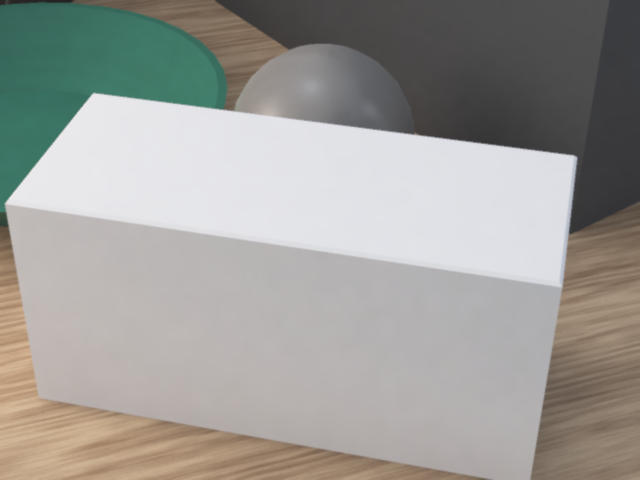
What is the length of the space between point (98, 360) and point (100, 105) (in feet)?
0.219

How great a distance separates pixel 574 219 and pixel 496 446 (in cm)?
11.1

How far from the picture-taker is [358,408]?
28.8 centimetres

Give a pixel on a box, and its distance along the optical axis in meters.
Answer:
[297,281], 0.269 meters

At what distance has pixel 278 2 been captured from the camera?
0.471 metres

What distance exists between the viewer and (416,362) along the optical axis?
275 millimetres

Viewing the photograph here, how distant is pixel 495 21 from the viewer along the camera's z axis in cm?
37.0

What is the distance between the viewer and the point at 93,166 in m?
0.288

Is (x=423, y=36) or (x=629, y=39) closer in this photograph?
(x=629, y=39)

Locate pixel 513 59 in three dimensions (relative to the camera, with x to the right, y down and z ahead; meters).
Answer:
(0.060, -0.056, 0.369)

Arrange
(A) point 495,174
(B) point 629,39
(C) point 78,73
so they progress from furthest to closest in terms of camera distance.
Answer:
(C) point 78,73, (B) point 629,39, (A) point 495,174

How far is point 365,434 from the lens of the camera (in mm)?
292

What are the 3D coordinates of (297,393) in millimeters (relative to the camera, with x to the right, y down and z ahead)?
(-5, 37, 290)

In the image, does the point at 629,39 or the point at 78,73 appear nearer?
the point at 629,39

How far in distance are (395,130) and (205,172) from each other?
8.1cm

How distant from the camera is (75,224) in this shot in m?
0.275

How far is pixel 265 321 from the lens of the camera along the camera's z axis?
0.278 m

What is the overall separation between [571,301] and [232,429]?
111 millimetres
